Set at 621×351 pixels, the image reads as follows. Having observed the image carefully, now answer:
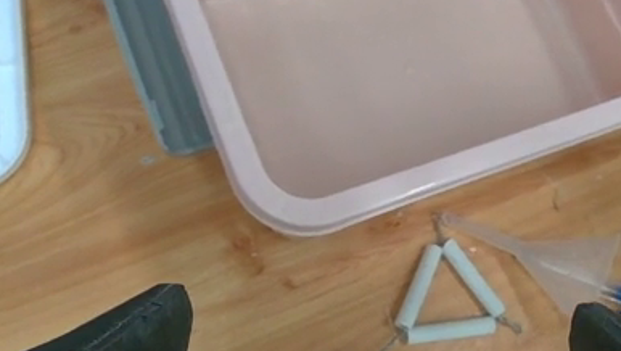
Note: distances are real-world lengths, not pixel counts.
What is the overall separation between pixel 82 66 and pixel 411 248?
0.23m

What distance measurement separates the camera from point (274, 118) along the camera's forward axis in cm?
43.7

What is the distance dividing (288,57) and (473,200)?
149mm

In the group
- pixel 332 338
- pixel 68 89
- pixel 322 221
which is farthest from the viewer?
pixel 68 89

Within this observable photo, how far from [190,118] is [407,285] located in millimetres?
186

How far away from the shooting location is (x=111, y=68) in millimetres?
440

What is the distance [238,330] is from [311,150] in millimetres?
117

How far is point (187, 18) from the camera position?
11.46 inches

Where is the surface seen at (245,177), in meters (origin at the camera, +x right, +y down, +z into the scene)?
(-0.025, 0.001, 0.274)

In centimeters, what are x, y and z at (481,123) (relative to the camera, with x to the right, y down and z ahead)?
(11.2, -3.4, 44.8)

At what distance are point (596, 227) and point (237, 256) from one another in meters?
0.23

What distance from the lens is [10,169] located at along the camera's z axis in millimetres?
406

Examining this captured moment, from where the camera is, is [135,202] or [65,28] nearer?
[135,202]

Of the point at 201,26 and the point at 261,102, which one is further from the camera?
the point at 261,102

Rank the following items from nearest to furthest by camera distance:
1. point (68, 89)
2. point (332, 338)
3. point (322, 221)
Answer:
1. point (322, 221)
2. point (332, 338)
3. point (68, 89)

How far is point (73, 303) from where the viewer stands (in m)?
0.40

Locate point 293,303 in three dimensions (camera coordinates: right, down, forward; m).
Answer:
(-0.009, 0.075, 0.407)

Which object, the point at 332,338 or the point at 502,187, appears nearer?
the point at 332,338

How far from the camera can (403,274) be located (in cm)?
41.8

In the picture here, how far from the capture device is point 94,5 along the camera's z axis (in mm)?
452

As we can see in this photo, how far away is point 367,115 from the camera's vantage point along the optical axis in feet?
1.45

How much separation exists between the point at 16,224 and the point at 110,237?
0.168 ft

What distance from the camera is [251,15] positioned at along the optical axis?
456mm
